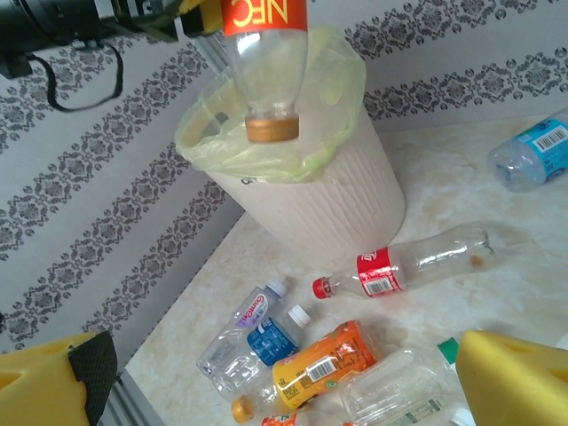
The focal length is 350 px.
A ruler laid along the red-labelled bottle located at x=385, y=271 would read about 9.3 in.
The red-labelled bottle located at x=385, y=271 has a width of 2.4 in.
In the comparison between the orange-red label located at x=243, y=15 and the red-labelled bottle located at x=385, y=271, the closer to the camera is the orange-red label.
